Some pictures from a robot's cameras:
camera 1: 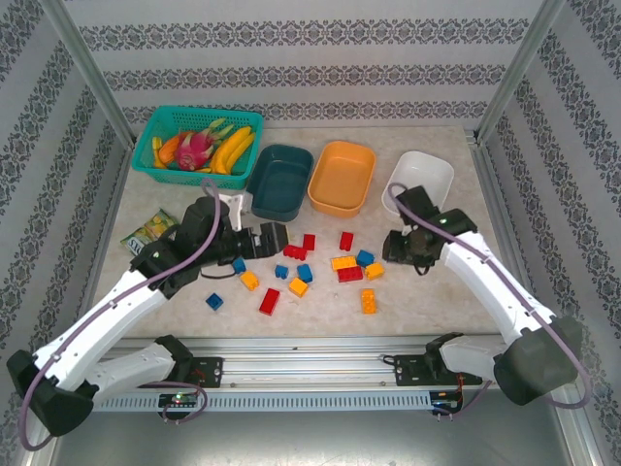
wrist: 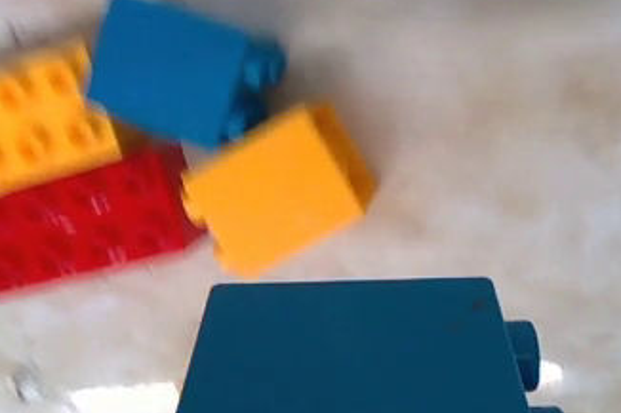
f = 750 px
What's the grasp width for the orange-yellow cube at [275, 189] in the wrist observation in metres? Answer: 0.032
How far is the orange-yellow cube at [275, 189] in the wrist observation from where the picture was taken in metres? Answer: 0.193
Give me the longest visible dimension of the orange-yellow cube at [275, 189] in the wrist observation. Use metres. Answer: 0.046
